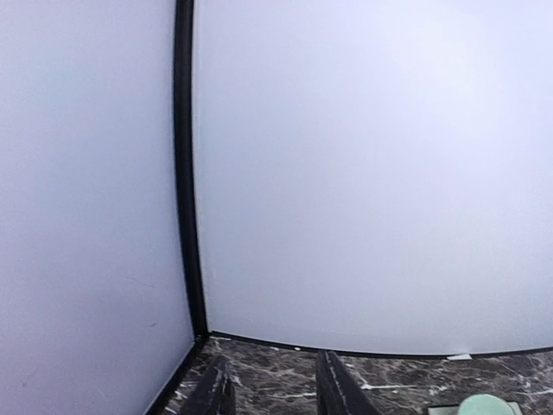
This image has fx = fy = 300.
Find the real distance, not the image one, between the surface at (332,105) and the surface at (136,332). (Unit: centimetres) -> 52.5 centimetres
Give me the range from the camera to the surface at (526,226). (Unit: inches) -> 17.6 inches
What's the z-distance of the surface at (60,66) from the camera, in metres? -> 0.267 metres
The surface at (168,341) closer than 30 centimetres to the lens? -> No
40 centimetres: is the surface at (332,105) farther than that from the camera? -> Yes
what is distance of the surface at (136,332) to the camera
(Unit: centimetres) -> 45.5 centimetres
